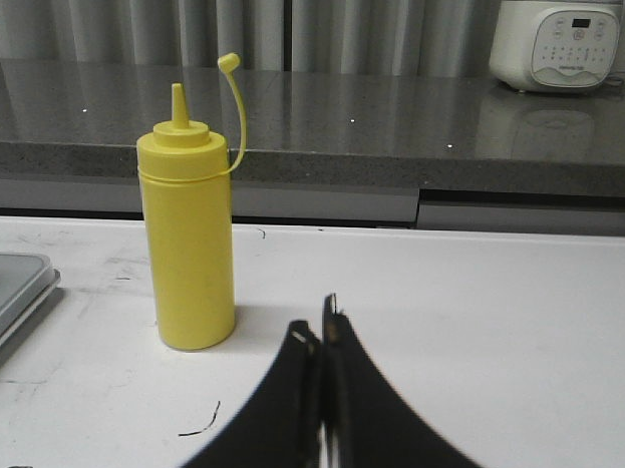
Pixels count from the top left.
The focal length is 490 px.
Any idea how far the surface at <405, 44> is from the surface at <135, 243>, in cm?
78.2 centimetres
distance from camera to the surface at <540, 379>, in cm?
37.7 centimetres
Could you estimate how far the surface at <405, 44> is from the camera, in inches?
42.2 inches
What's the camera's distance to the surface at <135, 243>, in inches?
21.6 inches
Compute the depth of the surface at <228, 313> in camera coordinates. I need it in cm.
39.8 centimetres
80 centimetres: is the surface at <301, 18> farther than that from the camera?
yes
